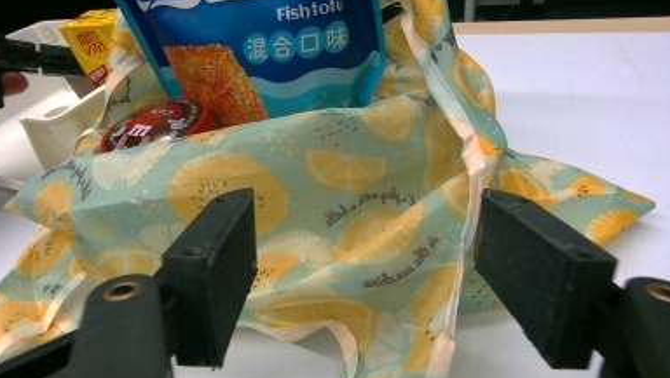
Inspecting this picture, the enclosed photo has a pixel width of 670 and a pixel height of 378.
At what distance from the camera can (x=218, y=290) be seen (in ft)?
0.241

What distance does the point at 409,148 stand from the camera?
16.6cm

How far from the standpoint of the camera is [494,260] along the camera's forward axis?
9.3cm

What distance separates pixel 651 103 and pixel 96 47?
16.72 inches

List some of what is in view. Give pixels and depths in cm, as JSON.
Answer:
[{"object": "red round lid", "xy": [150, 126], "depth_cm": 21.2}, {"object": "lemon-print bag", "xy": [356, 234], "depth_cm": 16.8}, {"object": "blue fish tofu pouch", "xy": [260, 40], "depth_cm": 20.7}]

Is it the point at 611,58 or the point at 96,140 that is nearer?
the point at 96,140

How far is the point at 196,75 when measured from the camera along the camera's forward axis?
23.1 cm

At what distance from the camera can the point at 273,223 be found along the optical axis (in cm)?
16.4

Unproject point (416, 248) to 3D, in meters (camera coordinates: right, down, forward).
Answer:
(0.032, 0.023, 0.149)

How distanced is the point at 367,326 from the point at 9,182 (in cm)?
31.0

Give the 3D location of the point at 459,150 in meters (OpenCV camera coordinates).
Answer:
(0.055, -0.017, 0.166)

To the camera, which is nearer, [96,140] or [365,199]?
[365,199]

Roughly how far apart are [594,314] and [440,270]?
3.23 inches

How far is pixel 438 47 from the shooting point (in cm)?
16.6

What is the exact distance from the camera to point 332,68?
0.215m

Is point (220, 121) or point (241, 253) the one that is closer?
point (241, 253)

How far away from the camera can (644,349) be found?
56 mm

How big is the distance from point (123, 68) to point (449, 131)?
200 millimetres
